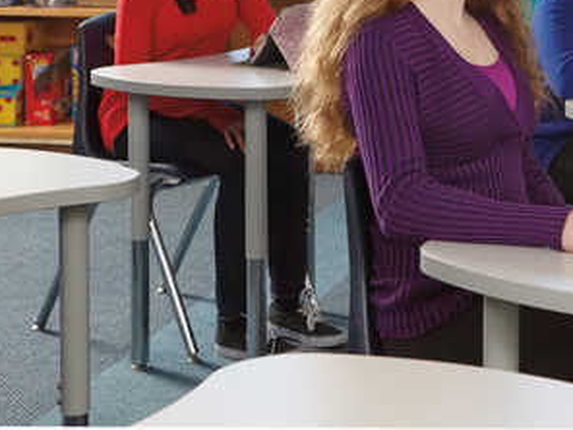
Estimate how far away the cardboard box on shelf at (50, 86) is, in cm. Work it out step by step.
Edges: (47, 49), (47, 126)
True size ≈ 31.3 cm
Size in the image = 126 - 49 = 77 px
Focal length ≈ 1490 px
Distance from the camera = focal length * true size / size in the image = 1490 * 31.3 / 77 = 605.7 cm
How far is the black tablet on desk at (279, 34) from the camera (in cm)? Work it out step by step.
Edges: (295, 4), (278, 67)
True size ≈ 15.3 cm
Size in the image = sqrt((295 - 278)^2 + (67 - 4)^2) = 65 px
Distance from the camera = focal length * true size / size in the image = 1490 * 15.3 / 65 = 350.7 cm
